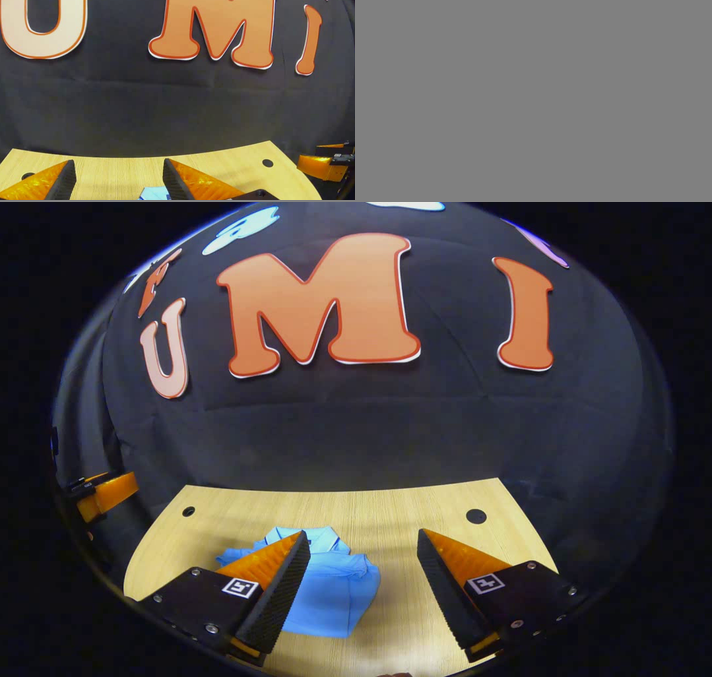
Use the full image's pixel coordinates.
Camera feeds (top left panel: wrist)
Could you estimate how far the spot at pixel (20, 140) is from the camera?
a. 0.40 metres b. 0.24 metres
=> a. 0.40 metres
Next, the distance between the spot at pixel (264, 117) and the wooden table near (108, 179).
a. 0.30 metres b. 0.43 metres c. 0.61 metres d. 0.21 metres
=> c. 0.61 metres
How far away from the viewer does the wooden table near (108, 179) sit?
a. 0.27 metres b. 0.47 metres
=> b. 0.47 metres
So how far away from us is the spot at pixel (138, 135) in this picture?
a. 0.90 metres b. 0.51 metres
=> b. 0.51 metres
